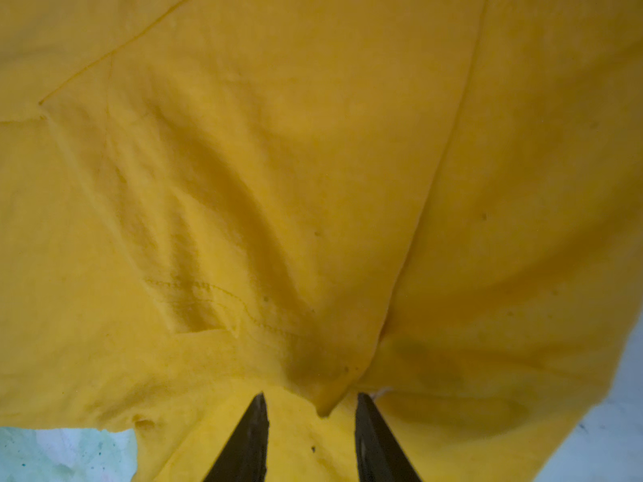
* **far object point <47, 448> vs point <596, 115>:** point <47, 448>
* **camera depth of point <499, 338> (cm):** 9.7
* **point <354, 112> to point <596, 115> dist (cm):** 7.3
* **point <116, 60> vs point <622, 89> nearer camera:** point <622, 89>
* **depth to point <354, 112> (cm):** 10.0
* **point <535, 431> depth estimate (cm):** 10.0
